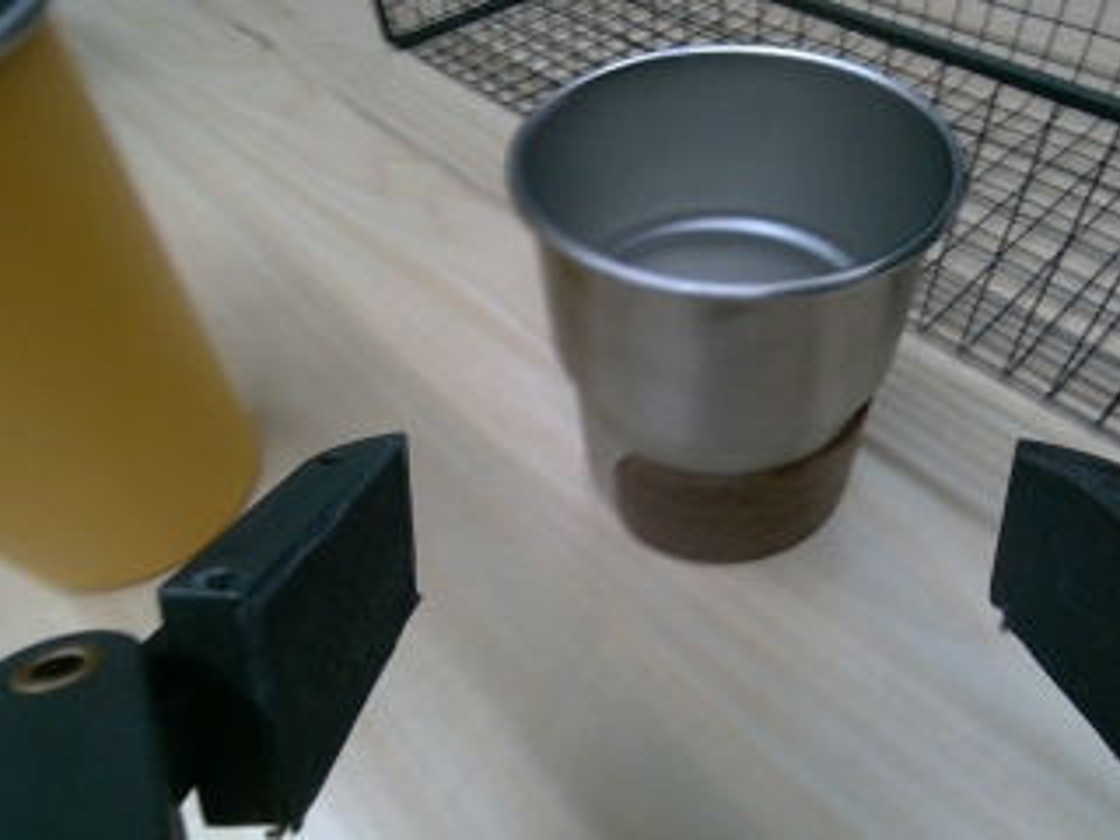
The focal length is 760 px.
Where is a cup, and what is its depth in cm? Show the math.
Pixel: (736, 176)
Edges: (699, 47), (832, 508)
Span in the image = √((832 - 699)² + (508 - 47)²) = 480 px
Physical span ≈ 10.2 cm
Distance from the camera = focal length × physical span / span in the image = 760 × 10.2 / 480 = 16.1 cm
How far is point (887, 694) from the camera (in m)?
0.153
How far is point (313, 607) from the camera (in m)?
0.070
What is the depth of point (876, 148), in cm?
14.9
